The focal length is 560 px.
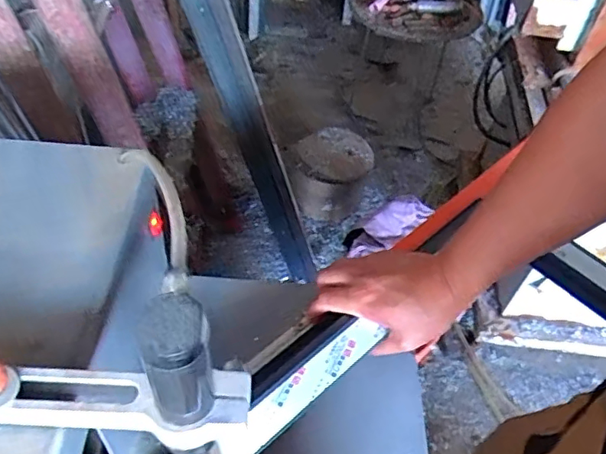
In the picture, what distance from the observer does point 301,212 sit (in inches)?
67.82

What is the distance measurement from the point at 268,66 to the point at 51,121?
1.66 m

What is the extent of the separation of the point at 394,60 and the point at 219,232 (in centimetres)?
117.0

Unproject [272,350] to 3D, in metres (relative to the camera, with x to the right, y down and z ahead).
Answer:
(-0.033, 0.135, 0.611)

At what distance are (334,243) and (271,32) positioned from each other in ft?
4.35

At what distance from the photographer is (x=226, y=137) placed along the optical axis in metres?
1.88

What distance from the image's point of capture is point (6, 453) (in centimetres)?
34.5

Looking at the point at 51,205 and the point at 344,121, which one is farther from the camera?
the point at 344,121

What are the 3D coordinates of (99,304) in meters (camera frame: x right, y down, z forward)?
(-0.156, 0.059, 0.429)

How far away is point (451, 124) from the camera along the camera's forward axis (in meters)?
2.15

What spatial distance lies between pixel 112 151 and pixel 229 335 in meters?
0.24

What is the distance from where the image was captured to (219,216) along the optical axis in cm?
165.5

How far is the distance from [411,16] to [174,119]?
959 millimetres

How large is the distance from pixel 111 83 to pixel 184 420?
2.031 ft

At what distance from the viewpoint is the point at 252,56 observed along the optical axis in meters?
2.41

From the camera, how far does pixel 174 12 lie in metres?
2.27

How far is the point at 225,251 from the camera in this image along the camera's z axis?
166.5 centimetres

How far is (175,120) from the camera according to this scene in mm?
1278

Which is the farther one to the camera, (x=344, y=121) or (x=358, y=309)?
(x=344, y=121)

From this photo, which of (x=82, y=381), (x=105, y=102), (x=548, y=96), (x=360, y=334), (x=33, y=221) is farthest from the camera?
(x=548, y=96)

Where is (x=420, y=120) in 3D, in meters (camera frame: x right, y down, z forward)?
(0.454, -0.412, 2.167)

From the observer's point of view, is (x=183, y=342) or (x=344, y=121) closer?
(x=183, y=342)

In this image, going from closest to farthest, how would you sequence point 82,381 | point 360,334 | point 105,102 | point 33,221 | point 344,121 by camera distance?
point 82,381
point 33,221
point 360,334
point 105,102
point 344,121
